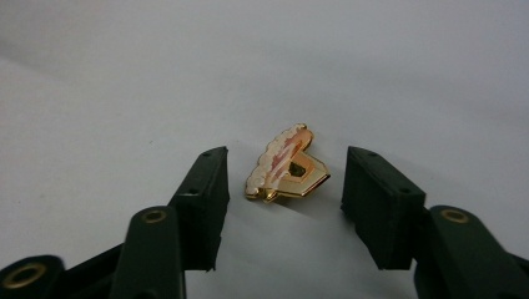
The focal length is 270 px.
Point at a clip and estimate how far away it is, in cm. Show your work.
Position in the image: (287, 165)
Opposite edges: (246, 187), (309, 155)
Span in pixels = sqrt((309 - 246)^2 + (187 - 155)^2) = 71 px
True span: about 2.8 cm
Distance from the camera = focal length * true span / span in pixels = 270 * 2.8 / 71 = 10.6 cm
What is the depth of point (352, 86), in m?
0.132
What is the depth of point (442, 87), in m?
0.130
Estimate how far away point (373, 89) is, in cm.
13.1
